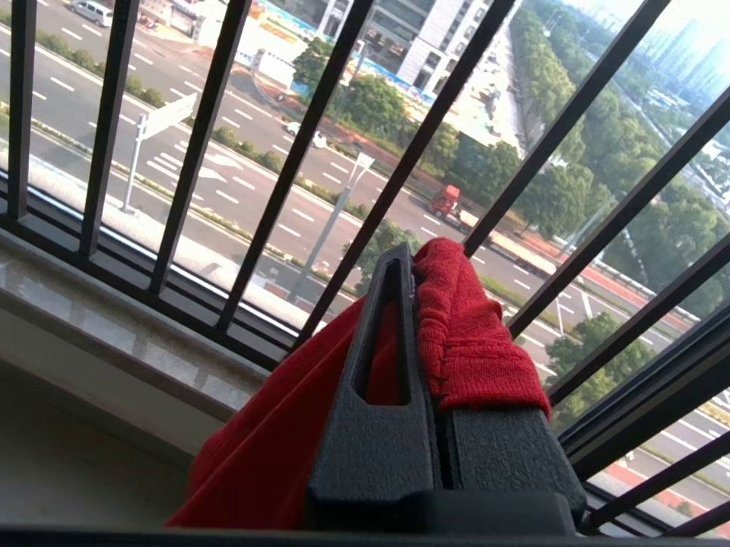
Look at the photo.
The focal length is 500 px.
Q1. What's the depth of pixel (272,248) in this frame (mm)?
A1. 788

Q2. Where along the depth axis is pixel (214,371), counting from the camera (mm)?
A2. 851

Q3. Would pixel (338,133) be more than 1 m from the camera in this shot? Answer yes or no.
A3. no

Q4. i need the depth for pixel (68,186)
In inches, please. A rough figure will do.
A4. 34

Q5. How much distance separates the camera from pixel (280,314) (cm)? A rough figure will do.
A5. 86

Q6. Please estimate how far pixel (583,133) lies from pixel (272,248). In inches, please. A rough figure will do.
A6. 19

